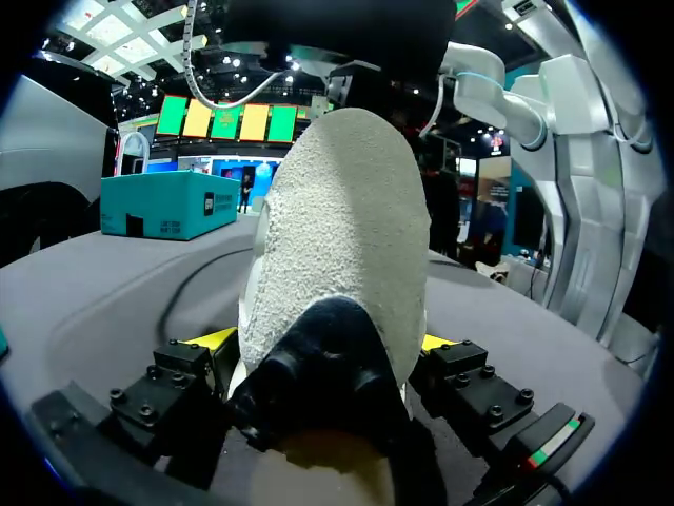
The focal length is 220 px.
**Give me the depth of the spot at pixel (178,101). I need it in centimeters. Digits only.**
381.7

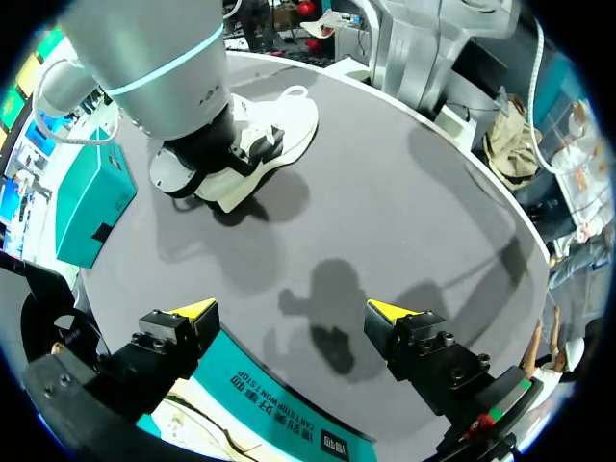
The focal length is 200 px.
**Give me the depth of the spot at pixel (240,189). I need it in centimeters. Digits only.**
33.0

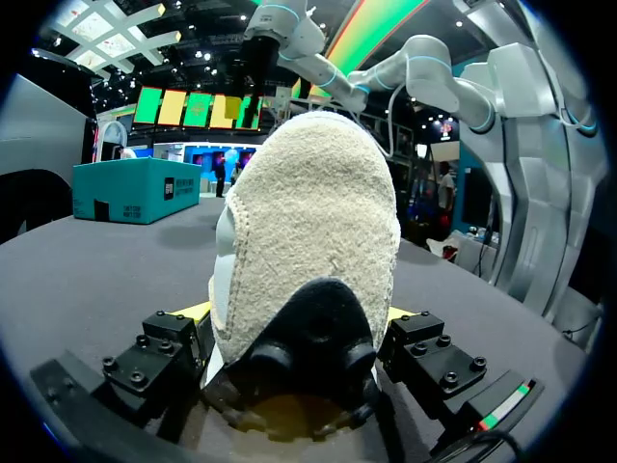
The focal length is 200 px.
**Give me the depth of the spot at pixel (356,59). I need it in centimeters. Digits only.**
344.6

